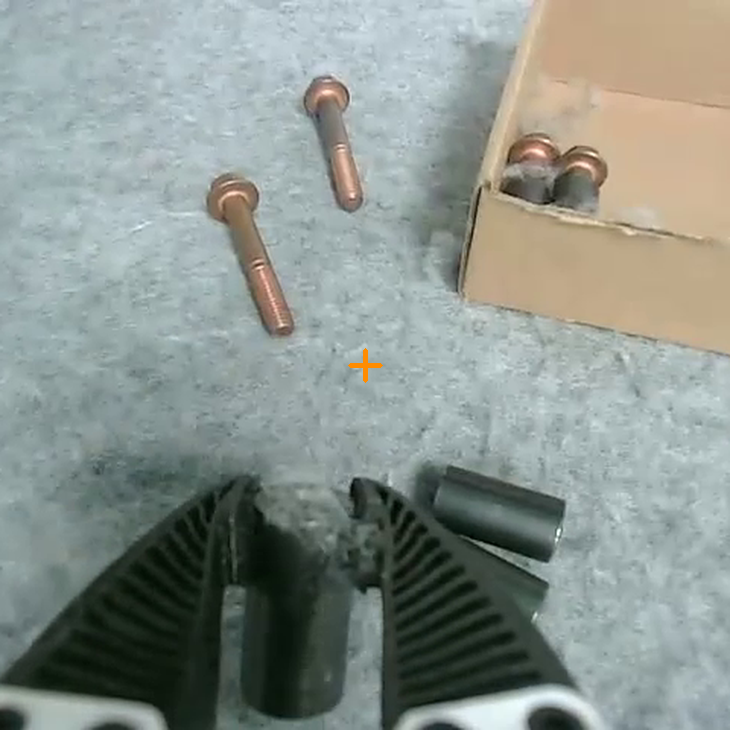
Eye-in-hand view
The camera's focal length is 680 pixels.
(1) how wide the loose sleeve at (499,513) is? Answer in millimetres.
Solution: 17mm
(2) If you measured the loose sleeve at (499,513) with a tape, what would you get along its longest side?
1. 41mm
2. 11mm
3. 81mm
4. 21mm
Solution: 1
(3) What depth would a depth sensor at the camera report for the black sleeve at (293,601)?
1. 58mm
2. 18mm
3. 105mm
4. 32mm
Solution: 3
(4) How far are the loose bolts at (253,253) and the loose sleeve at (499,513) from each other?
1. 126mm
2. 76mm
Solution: 1
